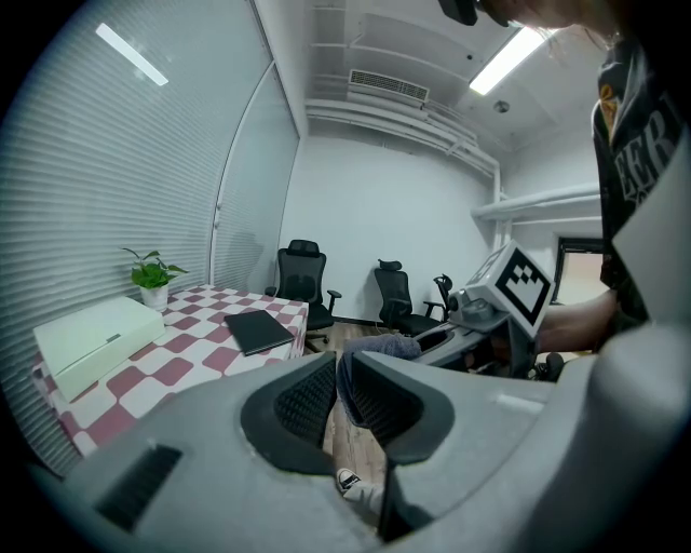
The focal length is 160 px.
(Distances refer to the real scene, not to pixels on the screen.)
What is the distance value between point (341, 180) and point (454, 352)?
2.32m

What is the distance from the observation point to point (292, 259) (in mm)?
1695

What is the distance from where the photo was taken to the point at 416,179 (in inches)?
84.94

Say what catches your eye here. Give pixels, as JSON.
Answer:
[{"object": "shirt", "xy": [639, 162]}, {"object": "white box", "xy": [95, 344]}, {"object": "small potted plant", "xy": [152, 280]}]

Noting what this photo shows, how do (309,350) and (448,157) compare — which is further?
(448,157)

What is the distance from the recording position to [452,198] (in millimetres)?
2258

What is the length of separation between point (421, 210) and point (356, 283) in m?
1.46

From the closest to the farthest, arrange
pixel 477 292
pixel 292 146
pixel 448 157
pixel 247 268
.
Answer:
1. pixel 477 292
2. pixel 247 268
3. pixel 292 146
4. pixel 448 157

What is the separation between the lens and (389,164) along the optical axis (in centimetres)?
208.8

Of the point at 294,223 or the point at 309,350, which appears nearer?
the point at 309,350

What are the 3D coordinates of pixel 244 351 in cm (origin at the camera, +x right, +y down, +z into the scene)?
(-24.6, 19.1, 33.9)

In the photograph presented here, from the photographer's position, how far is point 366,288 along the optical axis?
2.25 m

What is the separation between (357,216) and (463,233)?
183.0cm

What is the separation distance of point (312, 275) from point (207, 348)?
1.45 metres

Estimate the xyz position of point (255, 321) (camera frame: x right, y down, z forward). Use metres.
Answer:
(-0.296, 0.158, 0.485)

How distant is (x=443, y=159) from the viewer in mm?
2173

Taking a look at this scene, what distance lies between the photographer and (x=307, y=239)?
203.5 centimetres

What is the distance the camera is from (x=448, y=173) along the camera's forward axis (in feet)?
7.24
